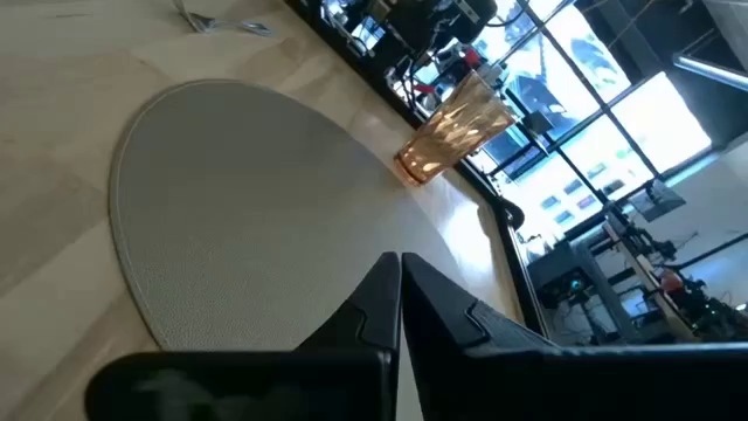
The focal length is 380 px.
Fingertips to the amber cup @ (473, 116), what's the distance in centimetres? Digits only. 40.5
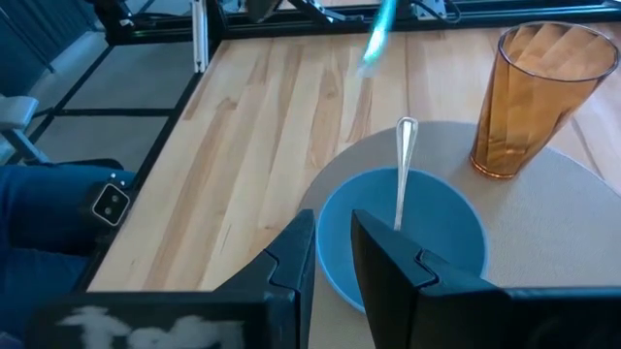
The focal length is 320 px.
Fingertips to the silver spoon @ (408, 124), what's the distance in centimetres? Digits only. 24.4
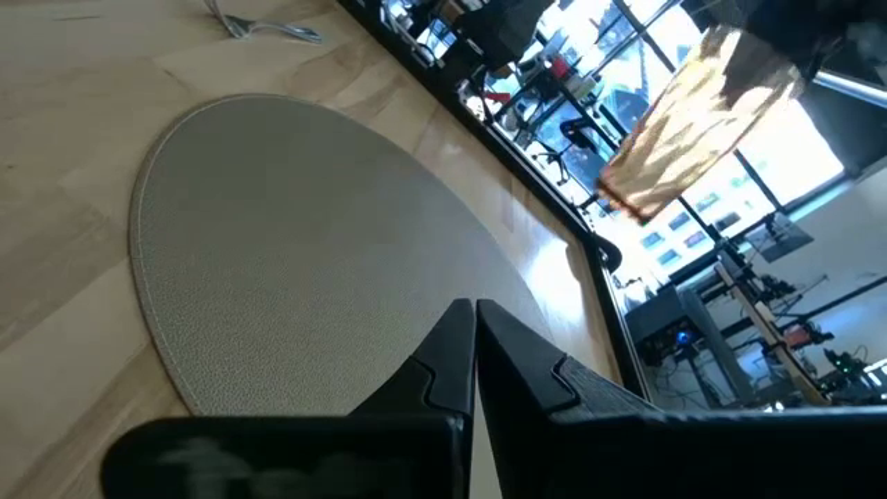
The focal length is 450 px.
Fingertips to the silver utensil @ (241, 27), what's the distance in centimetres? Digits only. 40.7
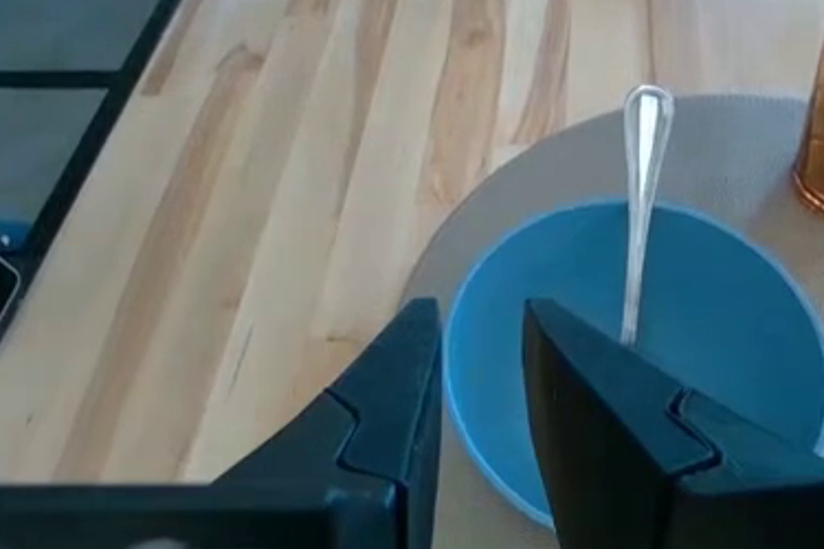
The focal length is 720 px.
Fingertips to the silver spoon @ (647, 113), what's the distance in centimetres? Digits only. 24.1
